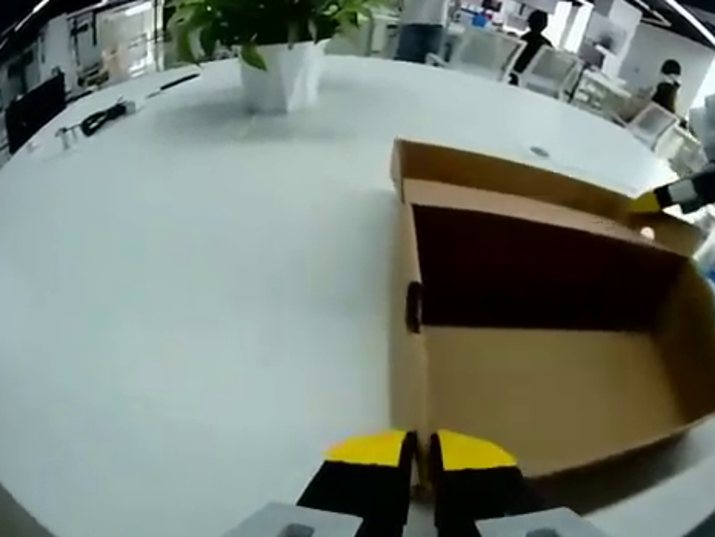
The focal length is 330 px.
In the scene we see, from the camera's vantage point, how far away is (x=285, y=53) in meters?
0.417

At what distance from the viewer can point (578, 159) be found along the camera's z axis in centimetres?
51.3

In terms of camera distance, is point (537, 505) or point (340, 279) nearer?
point (537, 505)

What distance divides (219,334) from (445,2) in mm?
2789

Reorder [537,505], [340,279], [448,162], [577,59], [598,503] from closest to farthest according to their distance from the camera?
[537,505] < [598,503] < [340,279] < [448,162] < [577,59]

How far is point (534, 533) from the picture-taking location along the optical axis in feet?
0.143

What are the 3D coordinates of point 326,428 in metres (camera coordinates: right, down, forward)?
(-0.023, 0.099, 0.187)

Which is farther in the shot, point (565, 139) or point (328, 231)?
point (565, 139)

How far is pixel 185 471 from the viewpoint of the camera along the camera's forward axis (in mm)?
158

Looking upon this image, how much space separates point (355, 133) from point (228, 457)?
1.443 feet

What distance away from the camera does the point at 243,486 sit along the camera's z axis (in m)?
0.157

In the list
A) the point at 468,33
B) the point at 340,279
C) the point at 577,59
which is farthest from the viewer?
the point at 577,59

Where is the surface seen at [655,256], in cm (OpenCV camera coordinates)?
(24.7, -1.3, 18.7)

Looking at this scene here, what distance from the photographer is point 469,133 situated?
508 mm

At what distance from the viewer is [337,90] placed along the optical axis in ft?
2.008

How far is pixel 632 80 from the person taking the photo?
340.0 cm

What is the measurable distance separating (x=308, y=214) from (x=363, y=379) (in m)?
0.179

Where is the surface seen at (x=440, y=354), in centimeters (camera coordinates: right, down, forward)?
(5.5, 5.9, 20.9)

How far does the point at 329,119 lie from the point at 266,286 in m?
0.349

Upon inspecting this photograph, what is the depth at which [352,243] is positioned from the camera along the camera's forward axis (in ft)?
0.977

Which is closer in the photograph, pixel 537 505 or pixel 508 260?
pixel 537 505

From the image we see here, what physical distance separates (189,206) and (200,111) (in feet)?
1.082

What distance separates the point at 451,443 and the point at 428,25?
2841mm
